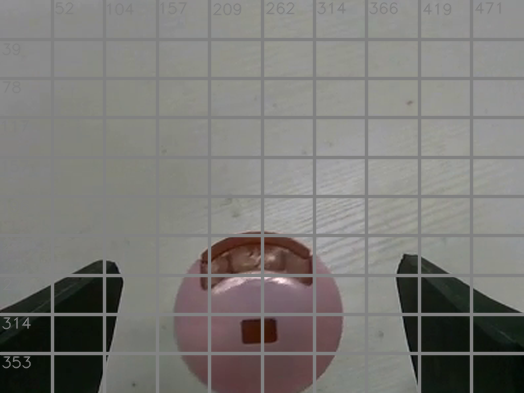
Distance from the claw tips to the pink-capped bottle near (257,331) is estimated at 0.7 inches.
